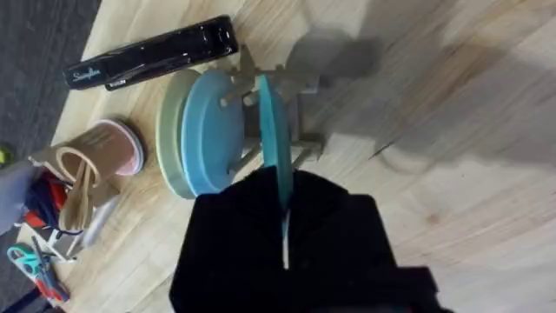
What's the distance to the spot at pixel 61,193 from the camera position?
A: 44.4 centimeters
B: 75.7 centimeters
A
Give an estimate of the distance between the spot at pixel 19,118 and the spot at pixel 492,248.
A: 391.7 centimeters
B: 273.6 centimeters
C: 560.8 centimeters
B
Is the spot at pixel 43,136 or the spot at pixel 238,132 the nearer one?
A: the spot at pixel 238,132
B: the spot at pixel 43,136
A
